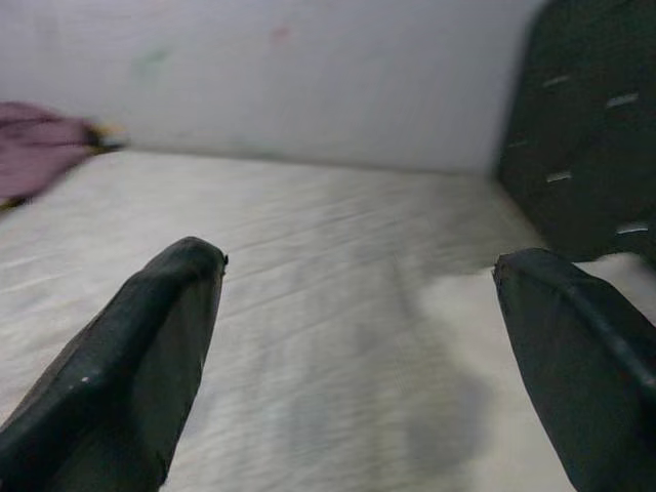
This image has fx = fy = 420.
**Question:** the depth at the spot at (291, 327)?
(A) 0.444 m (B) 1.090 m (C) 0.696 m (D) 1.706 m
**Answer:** (C)

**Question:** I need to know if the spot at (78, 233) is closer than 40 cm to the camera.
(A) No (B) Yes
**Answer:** (A)

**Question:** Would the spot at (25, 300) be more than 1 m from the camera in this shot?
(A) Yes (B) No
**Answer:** (B)

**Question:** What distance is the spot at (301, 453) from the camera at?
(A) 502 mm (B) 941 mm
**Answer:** (A)

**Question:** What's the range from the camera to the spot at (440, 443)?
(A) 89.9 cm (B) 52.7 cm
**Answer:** (B)

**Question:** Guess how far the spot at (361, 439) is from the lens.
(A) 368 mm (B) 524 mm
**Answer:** (B)

